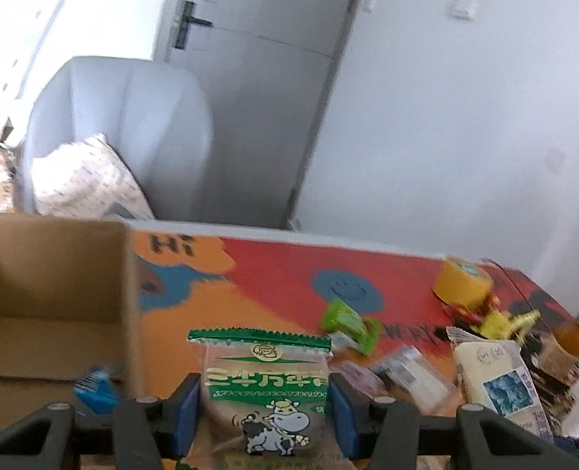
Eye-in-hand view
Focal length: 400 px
**Question:** What's the camera-distance offset of the open cardboard box @ x=17, y=303 beyond the cow-print snack packet @ x=266, y=395?
[A] 205 millimetres
[B] 146 millimetres
**Answer:** B

**Question:** At what distance from the camera does the surface at x=330, y=189 appear?
[A] 1842 millimetres
[B] 906 millimetres
**Answer:** A

**Question:** Which is at less depth: the yellow tape roll @ x=461, y=282 or the surface at x=429, y=223?
[A] the surface at x=429, y=223
[B] the yellow tape roll @ x=461, y=282
**Answer:** B

**Question:** Please compare the surface at x=154, y=231 and the surface at x=130, y=468 and say which is nearer to the camera.
[A] the surface at x=154, y=231
[B] the surface at x=130, y=468
**Answer:** B

**Question:** Estimate the distance from the camera to the surface at x=382, y=141.
[A] 5019 millimetres
[B] 2737 millimetres
[C] 1492 millimetres
[D] 9205 millimetres
**Answer:** C

**Question:** Farther one, the surface at x=447, y=253 or the surface at x=312, y=16?
[A] the surface at x=447, y=253
[B] the surface at x=312, y=16
**Answer:** B

**Question:** Quick check: how far is the surface at x=330, y=189 from the surface at x=154, y=231?
[A] 3205 millimetres
[B] 2130 millimetres
[C] 1416 millimetres
**Answer:** C

